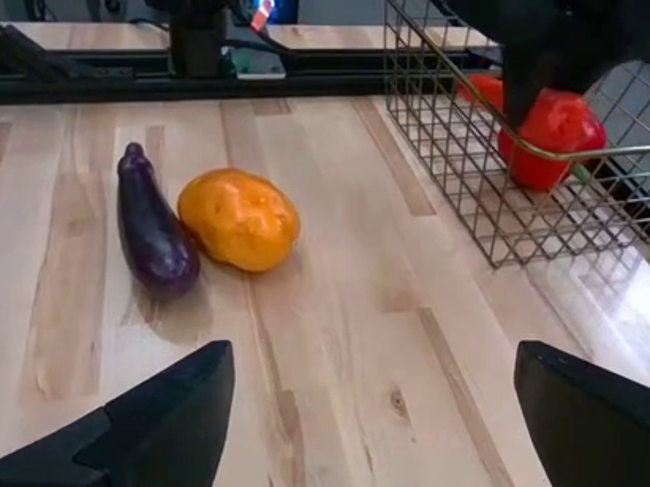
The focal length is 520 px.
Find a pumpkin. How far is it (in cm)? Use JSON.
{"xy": [238, 212], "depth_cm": 33.7}
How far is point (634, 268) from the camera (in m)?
0.42
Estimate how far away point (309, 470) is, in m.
0.28
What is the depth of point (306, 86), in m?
0.55
